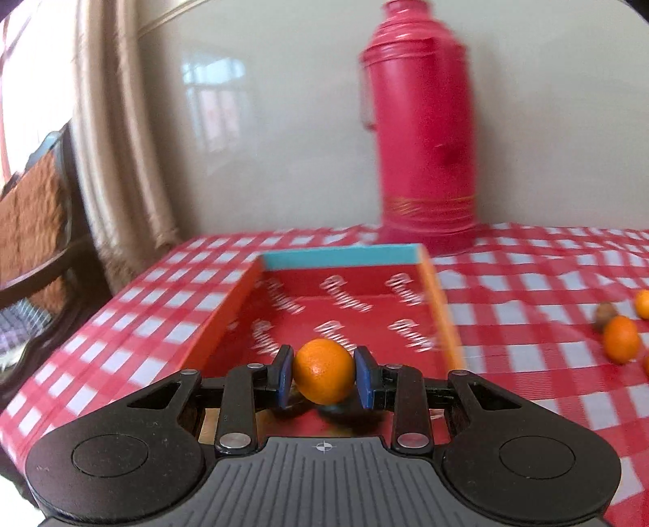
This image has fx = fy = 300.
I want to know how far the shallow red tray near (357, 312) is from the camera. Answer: ~29.1 cm.
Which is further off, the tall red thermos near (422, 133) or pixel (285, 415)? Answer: The tall red thermos near (422, 133).
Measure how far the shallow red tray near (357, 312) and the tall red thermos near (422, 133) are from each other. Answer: ~21.9 cm.
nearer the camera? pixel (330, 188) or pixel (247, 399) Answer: Pixel (247, 399).
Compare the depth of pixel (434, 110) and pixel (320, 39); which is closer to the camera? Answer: Pixel (434, 110).
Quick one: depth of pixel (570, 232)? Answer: ~38.8 cm.
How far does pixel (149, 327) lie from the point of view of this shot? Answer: ~31.0 cm.
